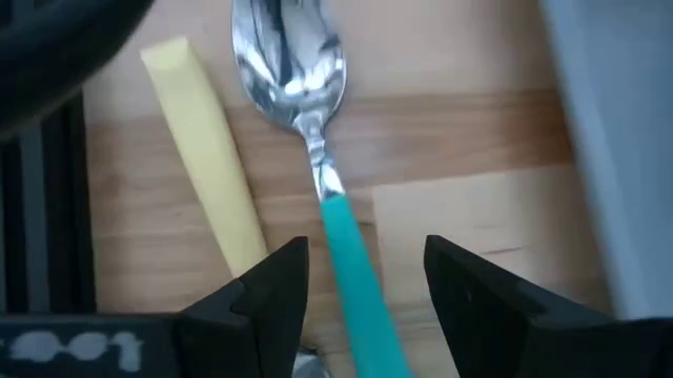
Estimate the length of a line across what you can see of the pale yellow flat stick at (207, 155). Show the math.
Real span ≈ 2.0 cm
Endpoints: (184, 165), (235, 145)
Apparent span = √((235 - 184)² + (165 - 145)²) = 55 px
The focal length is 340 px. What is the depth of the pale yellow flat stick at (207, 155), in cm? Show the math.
Depth = focal length × real span / apparent span = 340 × 2.0 / 55 = 12.4 cm
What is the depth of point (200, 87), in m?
0.124
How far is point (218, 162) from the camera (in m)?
0.122
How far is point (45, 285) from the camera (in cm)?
11.2
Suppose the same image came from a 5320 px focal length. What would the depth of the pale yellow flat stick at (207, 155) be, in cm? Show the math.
Depth = focal length × real span / apparent span = 5320 × 2.0 / 55 = 193.5 cm
